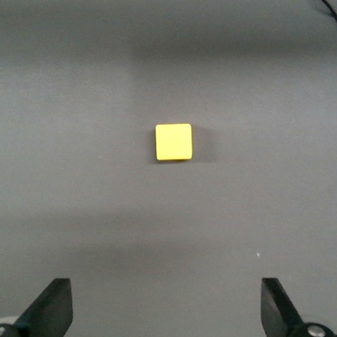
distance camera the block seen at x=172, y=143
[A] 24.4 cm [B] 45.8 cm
[B] 45.8 cm
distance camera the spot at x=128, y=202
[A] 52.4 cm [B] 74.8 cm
[A] 52.4 cm
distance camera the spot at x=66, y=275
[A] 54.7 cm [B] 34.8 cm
[A] 54.7 cm
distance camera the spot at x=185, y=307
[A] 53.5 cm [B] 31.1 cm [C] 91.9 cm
[A] 53.5 cm
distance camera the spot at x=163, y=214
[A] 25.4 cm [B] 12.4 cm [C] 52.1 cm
[C] 52.1 cm
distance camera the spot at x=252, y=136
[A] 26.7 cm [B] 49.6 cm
[B] 49.6 cm
